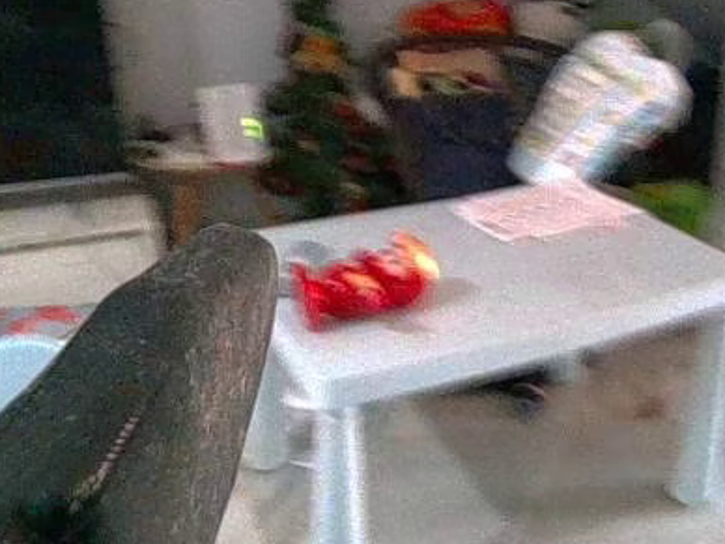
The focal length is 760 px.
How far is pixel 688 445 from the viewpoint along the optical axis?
1.205 metres

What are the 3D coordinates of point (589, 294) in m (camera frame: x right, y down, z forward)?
(0.311, 0.031, 1.018)

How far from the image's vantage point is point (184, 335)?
0.074 m

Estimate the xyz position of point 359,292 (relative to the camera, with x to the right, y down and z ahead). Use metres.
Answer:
(-0.002, 0.024, 0.965)

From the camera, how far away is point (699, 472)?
1.203 metres

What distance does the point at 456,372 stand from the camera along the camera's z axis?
0.922 m

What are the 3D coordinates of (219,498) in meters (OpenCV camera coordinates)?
(-0.015, 0.024, 0.087)

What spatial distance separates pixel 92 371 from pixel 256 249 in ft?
0.110

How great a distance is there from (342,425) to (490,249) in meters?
0.394

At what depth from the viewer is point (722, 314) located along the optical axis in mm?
1090

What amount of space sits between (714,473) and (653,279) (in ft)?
1.288

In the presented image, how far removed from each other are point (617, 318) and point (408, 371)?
0.294m

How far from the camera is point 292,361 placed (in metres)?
0.970

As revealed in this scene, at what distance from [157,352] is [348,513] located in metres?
0.950

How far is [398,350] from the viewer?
3.063 ft

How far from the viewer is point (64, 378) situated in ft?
0.230

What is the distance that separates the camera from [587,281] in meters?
1.053
